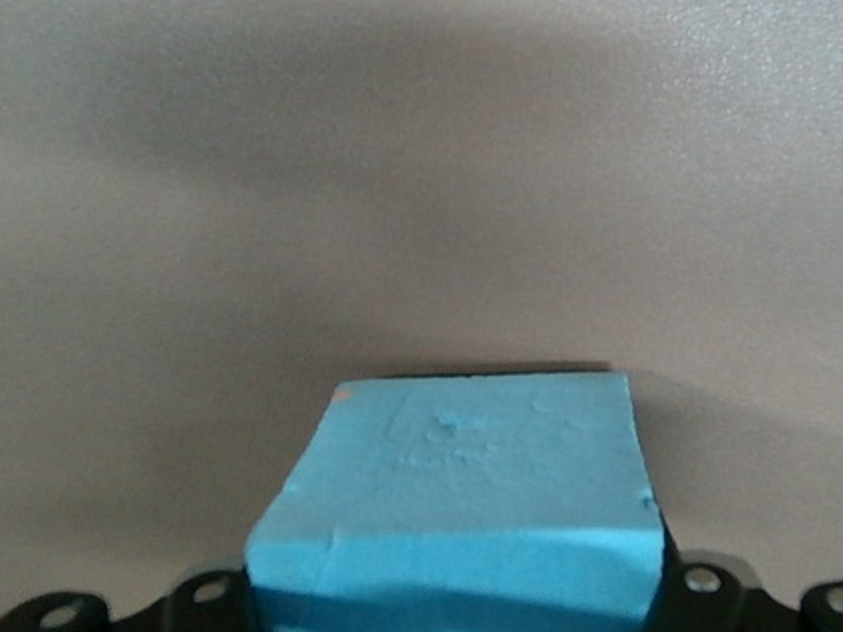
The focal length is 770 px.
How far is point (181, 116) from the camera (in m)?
0.16
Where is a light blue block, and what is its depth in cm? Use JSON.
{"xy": [460, 539], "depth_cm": 10.7}
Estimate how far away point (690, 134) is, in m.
0.16
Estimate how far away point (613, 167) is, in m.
0.16
